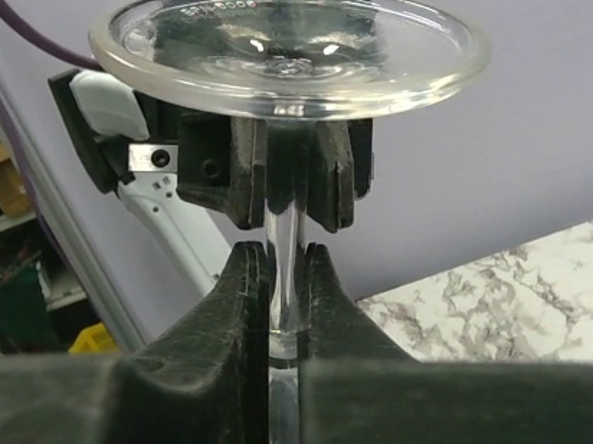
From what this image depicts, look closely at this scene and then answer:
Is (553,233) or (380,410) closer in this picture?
(380,410)

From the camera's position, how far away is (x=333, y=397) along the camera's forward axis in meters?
0.036

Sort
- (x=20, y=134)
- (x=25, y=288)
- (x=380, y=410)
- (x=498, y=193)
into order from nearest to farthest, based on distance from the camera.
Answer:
(x=380, y=410) < (x=20, y=134) < (x=498, y=193) < (x=25, y=288)

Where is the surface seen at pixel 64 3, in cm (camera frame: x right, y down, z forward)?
(-28.1, -26.4, 66.8)

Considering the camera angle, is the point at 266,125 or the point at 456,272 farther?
the point at 456,272

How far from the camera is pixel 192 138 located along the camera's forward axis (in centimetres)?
17.2

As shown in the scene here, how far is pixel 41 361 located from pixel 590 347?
617 mm

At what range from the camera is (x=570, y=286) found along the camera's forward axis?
64.8 centimetres

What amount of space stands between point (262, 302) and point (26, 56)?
0.701m

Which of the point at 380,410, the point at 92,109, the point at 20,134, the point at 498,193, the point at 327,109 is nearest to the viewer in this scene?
the point at 380,410

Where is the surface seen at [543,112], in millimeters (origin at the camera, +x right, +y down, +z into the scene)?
(334, -148, 743)

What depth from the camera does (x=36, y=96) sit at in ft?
2.328

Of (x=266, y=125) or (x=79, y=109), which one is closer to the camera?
(x=266, y=125)

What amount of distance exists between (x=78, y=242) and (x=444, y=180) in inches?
20.02

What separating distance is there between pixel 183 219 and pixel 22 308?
2.161 m

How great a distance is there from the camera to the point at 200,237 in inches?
20.69

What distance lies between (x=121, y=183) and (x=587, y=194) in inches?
24.96

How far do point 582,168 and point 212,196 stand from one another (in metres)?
0.746

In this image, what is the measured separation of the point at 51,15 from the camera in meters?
0.674

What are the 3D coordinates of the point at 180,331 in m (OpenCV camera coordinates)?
(-0.018, 0.017, 0.091)

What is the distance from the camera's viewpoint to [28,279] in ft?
7.796

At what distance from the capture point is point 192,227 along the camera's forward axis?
20.69 inches

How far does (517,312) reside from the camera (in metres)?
0.647
